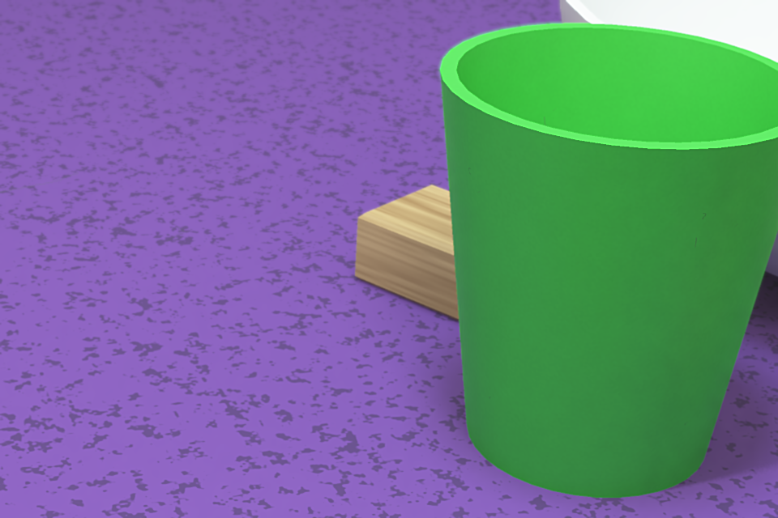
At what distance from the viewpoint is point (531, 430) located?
0.327 m

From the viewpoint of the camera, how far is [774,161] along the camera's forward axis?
0.987 ft

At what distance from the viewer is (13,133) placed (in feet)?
1.589

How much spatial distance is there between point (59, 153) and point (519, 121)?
208mm

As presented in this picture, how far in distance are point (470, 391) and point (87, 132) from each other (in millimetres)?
190

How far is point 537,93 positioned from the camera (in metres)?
0.350

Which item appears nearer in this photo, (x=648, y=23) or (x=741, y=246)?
(x=741, y=246)

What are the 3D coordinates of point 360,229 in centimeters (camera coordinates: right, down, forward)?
(-0.7, -0.7, 40.4)

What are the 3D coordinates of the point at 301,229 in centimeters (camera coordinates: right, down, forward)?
(-2.2, -0.7, 43.6)

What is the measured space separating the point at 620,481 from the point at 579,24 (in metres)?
0.092

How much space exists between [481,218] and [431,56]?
0.259m

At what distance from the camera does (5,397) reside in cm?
35.3

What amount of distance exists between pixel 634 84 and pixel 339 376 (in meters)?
0.087

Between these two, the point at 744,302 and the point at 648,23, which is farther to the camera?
the point at 648,23

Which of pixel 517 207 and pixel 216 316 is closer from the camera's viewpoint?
pixel 517 207

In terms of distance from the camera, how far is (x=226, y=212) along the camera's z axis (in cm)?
44.3

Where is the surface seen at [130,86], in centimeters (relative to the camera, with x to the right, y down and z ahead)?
(-7.8, -5.2, 52.5)

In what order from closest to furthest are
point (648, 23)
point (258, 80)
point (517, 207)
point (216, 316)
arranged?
1. point (517, 207)
2. point (216, 316)
3. point (648, 23)
4. point (258, 80)

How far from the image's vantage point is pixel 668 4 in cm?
48.5

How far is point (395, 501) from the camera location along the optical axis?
0.326 m

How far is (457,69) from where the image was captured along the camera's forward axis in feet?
1.059

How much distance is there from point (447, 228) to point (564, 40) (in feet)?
0.213

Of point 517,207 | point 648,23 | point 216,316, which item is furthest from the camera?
point 648,23
